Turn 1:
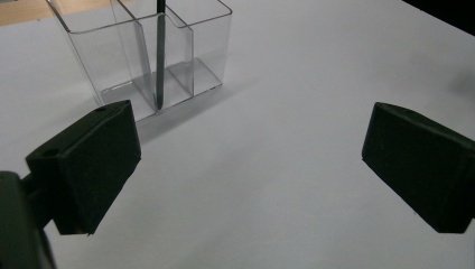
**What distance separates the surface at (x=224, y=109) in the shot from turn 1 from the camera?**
10.3 in

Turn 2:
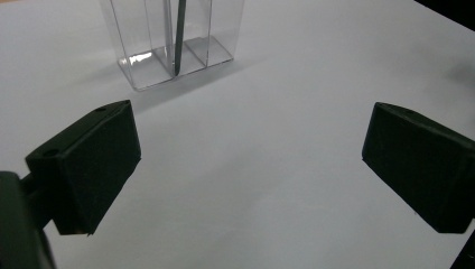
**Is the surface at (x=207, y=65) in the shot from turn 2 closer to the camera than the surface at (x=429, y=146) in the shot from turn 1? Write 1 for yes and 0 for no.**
0

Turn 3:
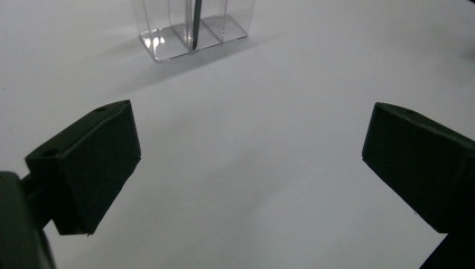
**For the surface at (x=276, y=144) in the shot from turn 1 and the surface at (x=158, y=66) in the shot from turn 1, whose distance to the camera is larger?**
The surface at (x=276, y=144) in the shot from turn 1

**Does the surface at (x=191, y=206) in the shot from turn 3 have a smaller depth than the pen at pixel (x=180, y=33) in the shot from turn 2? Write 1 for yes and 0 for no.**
1

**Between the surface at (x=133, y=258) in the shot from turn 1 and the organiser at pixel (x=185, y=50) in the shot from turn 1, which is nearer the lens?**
The surface at (x=133, y=258) in the shot from turn 1

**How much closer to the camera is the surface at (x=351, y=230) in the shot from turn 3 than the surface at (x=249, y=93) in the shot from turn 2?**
3.3 in

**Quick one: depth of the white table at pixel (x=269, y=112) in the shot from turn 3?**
9.7 in

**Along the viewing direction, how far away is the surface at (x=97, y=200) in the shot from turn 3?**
2.7 in

